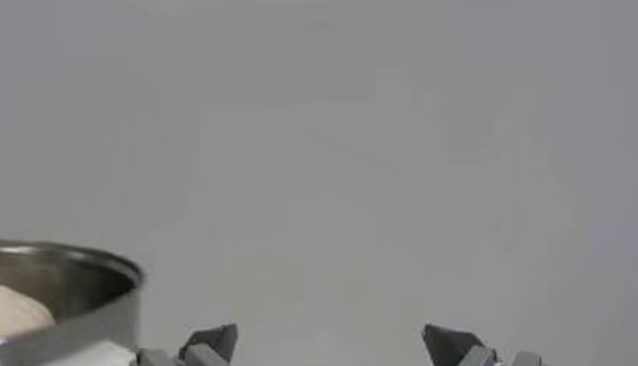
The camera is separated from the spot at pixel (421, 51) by 51.3 centimetres.
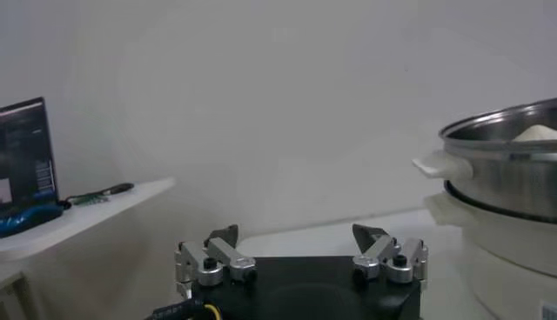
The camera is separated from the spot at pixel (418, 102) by 63.8 centimetres.
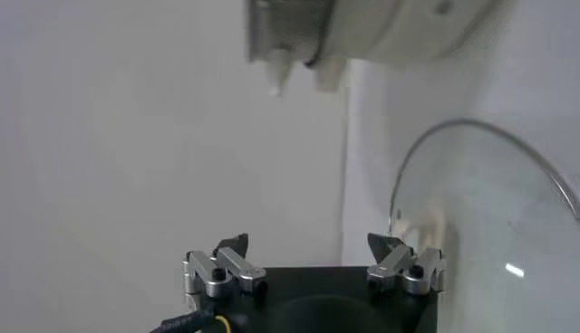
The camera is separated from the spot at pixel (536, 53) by 22.9 centimetres.
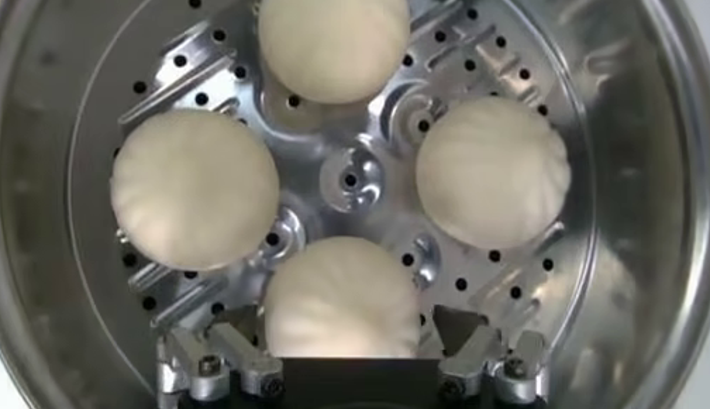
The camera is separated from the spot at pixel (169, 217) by 18.7 centimetres.
